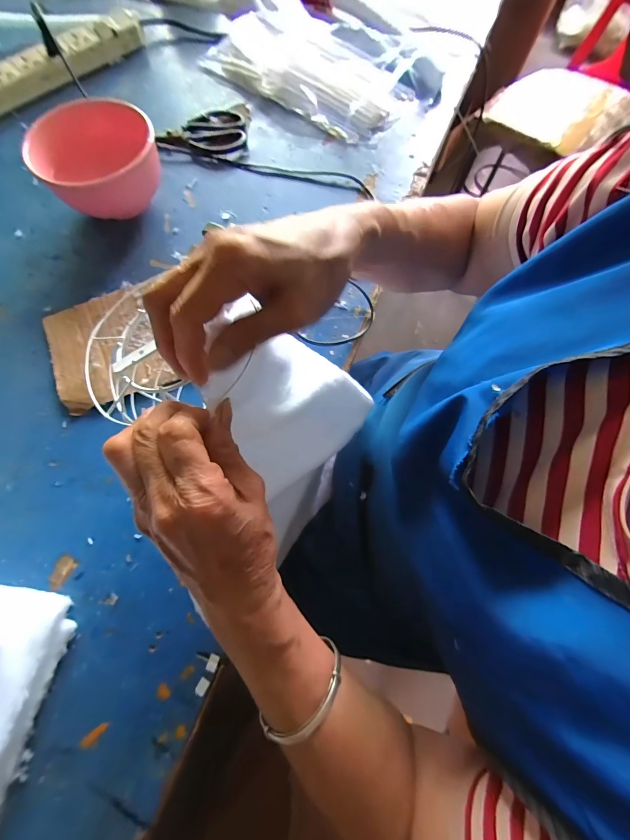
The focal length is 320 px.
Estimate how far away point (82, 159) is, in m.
0.37
